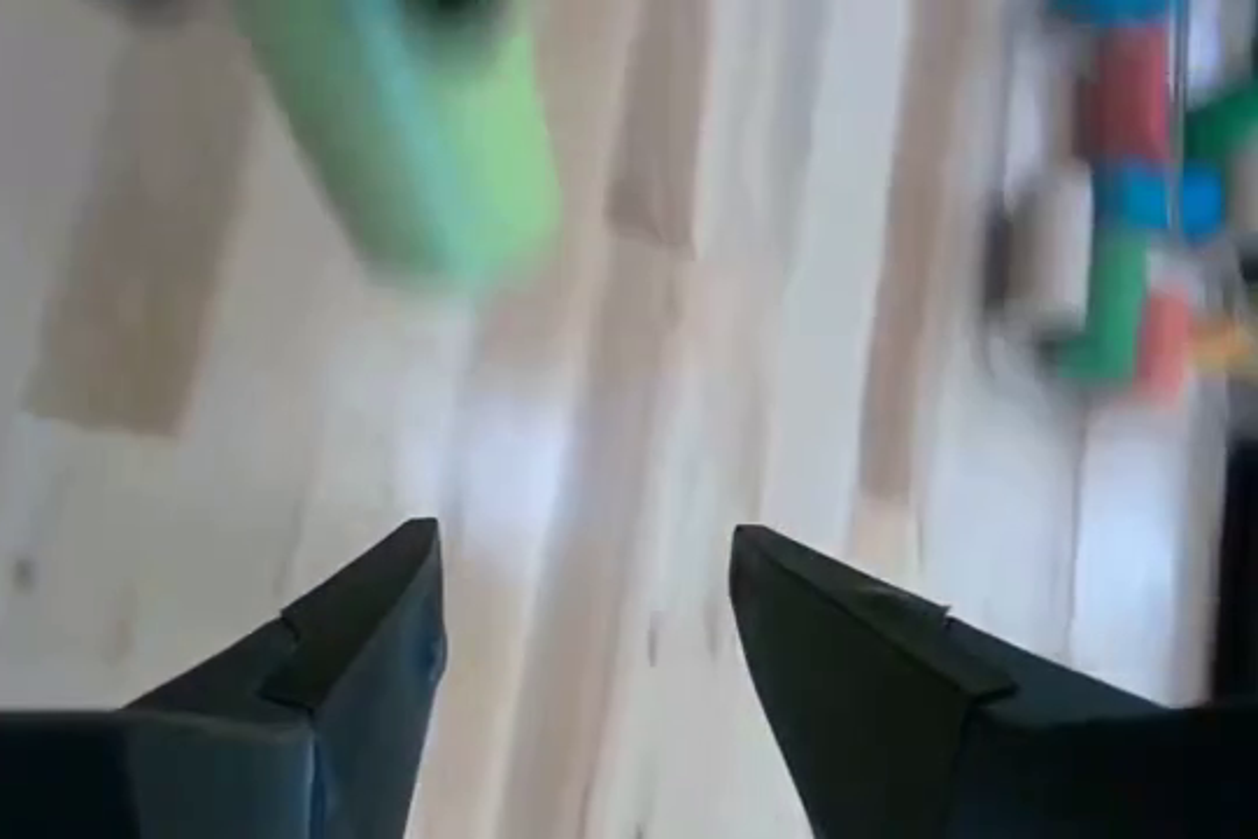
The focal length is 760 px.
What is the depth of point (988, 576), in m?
0.339
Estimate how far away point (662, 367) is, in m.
0.300
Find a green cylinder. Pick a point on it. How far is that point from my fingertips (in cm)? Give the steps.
Where the fingertips would meet: pixel (599, 553), depth ≈ 10.9 cm
Green cylinder: pixel (1100, 353), depth ≈ 33.7 cm
Forward = object depth − fingertip depth = 33.7 − 10.9 = 22.8 cm
Right of the fingertips ≈ 24.8 cm
Down from the fingertips ≈ -5.0 cm
Distance = √(forward² + right² + down²) = √(22.8² + 24.8² + (-5.0)²) = 34.1 cm
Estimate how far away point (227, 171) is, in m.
0.258
